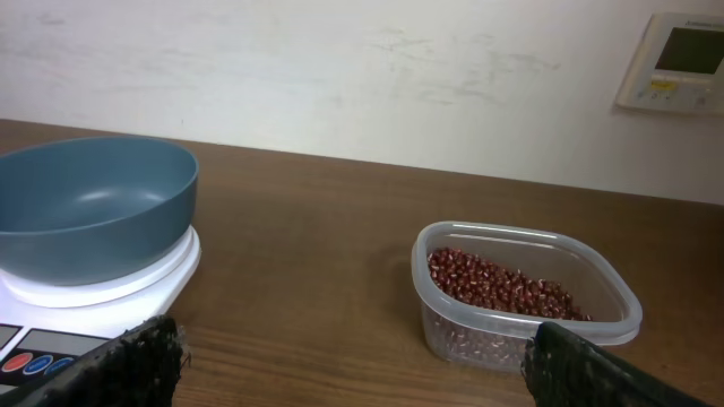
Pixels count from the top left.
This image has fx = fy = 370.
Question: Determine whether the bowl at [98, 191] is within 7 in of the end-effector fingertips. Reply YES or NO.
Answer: NO.

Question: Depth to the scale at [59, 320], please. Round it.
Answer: 10 in.

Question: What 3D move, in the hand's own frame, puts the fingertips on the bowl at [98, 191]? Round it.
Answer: Left by 10 in, down by 3 in, forward by 10 in.

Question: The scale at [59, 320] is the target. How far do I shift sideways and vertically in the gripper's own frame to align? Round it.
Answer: Left by 9 in, down by 5 in.

